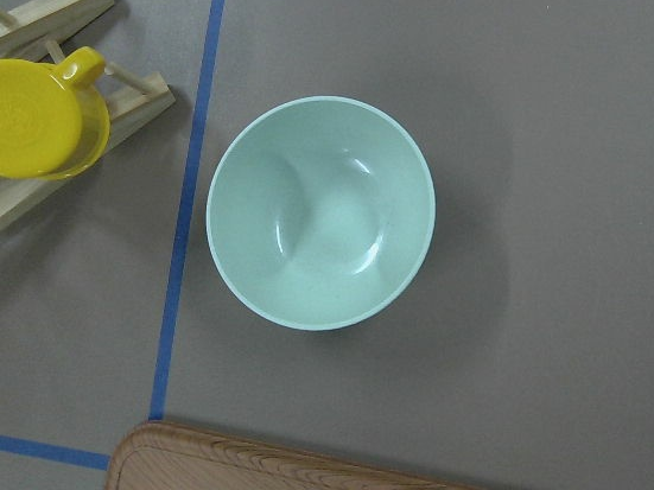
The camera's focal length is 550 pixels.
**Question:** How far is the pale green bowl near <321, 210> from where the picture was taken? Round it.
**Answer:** 14 inches.

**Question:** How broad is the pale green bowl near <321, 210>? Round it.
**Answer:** 5 inches.

